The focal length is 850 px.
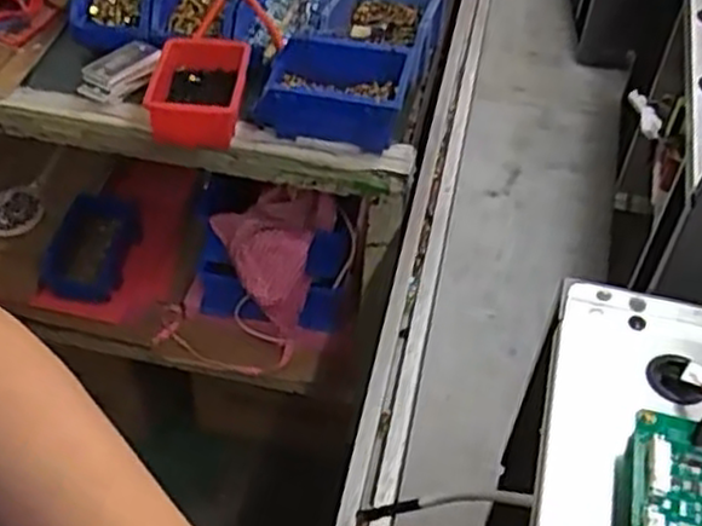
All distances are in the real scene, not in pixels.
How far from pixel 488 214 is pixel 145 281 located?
624 mm

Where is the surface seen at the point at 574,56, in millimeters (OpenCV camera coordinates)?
(282, -262, 1097)

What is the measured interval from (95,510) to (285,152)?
0.666 meters

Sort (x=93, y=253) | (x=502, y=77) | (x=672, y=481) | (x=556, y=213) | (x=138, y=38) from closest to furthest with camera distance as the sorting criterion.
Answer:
(x=672, y=481), (x=556, y=213), (x=138, y=38), (x=502, y=77), (x=93, y=253)

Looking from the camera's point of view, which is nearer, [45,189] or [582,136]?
[582,136]

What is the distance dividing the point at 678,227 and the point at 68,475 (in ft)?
1.382

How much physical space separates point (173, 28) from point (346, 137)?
0.276m

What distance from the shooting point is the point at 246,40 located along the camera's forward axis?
1.020 metres

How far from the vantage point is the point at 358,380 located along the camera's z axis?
1.132m

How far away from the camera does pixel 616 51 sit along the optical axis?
1.065 m

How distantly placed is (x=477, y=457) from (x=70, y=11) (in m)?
0.730

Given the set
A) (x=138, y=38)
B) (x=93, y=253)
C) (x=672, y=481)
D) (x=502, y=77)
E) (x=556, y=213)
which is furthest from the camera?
(x=93, y=253)

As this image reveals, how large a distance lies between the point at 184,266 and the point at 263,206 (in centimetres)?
28.0

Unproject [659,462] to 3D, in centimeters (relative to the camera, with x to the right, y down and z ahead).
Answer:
(13.3, 8.7, 37.8)

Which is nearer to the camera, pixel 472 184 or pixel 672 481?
pixel 672 481

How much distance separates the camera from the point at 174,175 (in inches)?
53.17

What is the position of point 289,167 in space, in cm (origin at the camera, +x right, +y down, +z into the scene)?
(-6.6, -10.3, 91.1)

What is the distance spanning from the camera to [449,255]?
86.9cm

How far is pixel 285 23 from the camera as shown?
1.051m

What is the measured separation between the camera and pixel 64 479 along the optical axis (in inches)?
11.15

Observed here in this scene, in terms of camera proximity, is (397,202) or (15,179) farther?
(15,179)

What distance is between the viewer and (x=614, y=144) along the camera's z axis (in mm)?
972

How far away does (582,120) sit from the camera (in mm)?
1012
